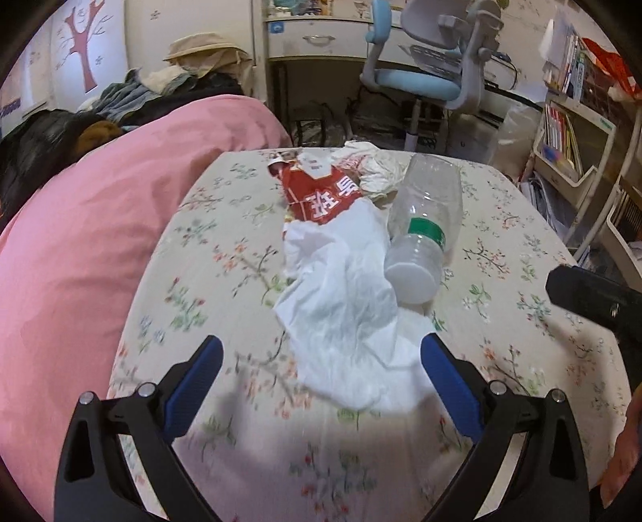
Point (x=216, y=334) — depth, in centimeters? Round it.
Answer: Approximately 15 centimeters
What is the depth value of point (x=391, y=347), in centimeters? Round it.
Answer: Approximately 14 centimeters
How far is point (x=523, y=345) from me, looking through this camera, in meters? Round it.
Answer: Approximately 0.14 meters
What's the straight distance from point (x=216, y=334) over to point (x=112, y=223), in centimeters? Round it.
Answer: Approximately 18 centimeters
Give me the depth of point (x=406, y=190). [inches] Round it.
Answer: Approximately 7 inches
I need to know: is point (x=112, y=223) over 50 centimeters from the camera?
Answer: No
